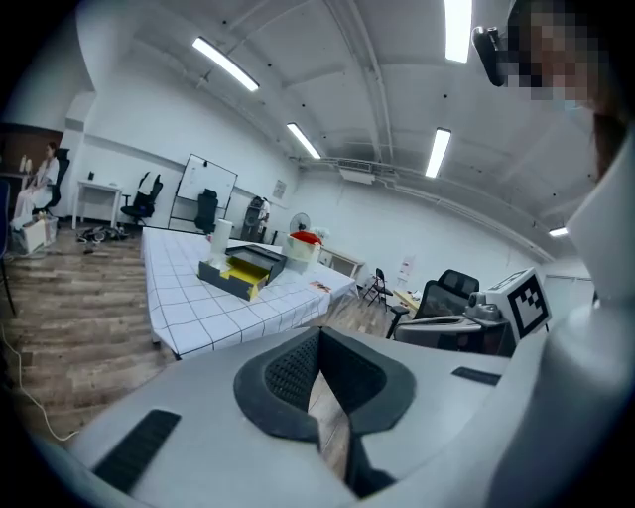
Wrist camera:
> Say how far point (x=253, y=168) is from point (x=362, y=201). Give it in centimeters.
316.2 centimeters
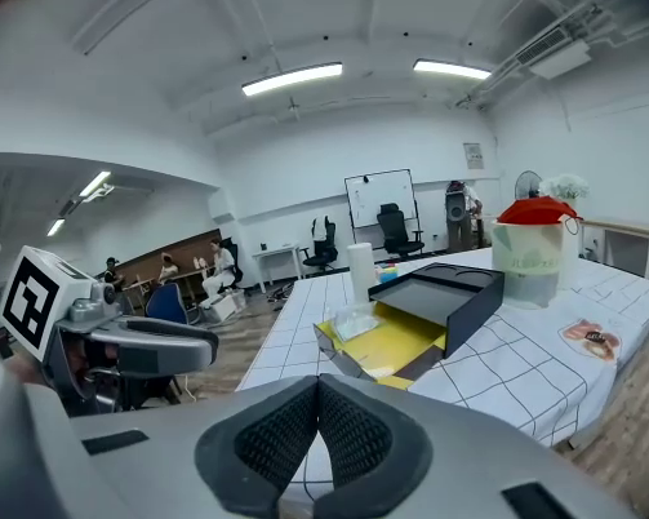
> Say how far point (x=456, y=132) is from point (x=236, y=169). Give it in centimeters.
442.1 centimeters
